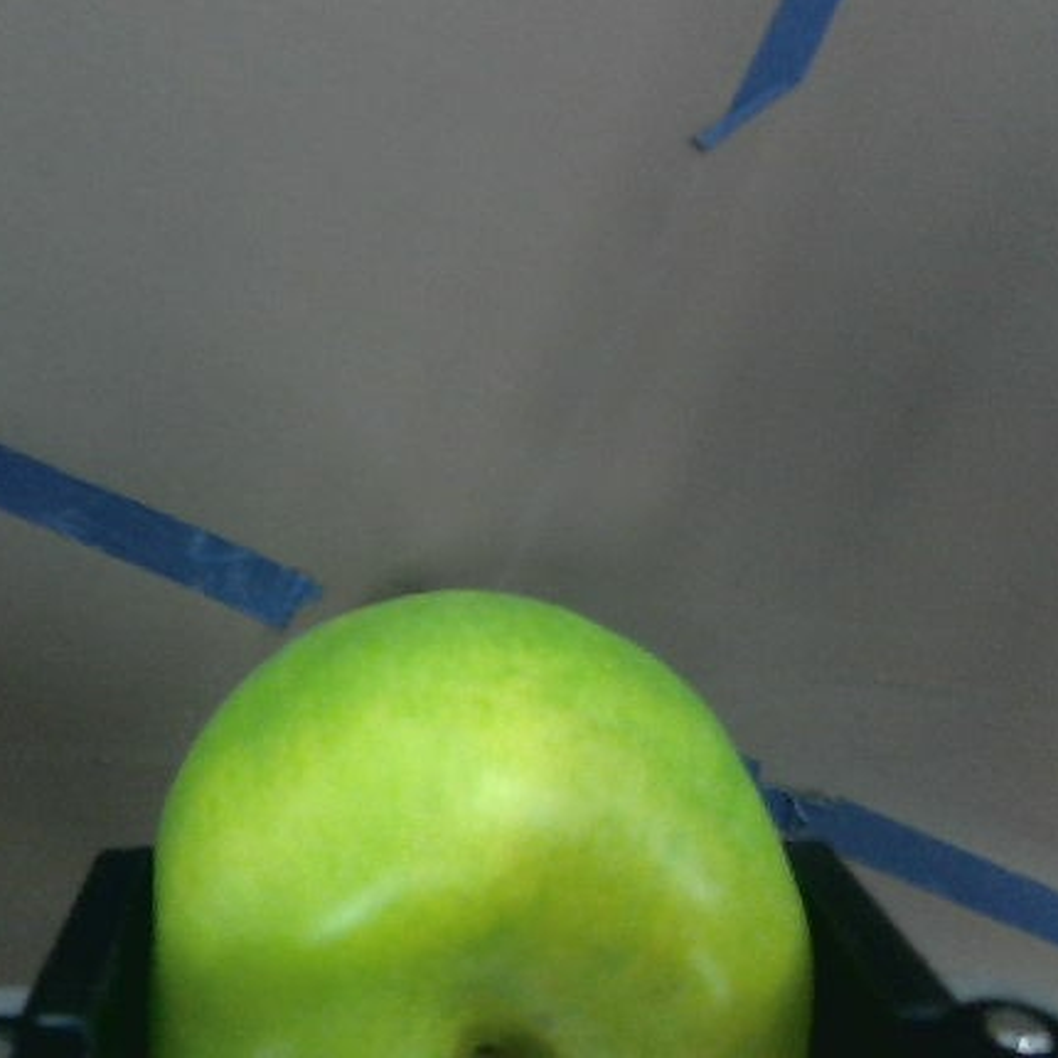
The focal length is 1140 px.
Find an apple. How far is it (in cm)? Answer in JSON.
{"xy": [463, 830], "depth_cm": 11.7}
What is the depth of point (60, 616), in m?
0.19
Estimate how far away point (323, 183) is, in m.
0.19
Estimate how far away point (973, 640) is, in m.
0.21
